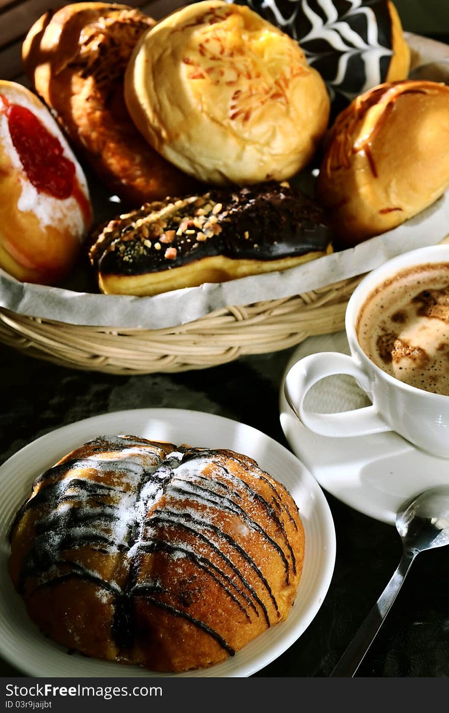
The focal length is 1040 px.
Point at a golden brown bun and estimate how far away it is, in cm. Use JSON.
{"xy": [157, 553], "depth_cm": 34.8}
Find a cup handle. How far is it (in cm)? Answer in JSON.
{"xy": [341, 418], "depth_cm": 41.3}
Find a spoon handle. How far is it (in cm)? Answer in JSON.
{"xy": [373, 621], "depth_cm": 36.1}
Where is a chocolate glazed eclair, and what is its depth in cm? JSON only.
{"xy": [209, 239], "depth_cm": 46.3}
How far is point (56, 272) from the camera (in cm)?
50.5
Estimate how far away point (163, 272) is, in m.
0.46
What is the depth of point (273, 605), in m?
0.35
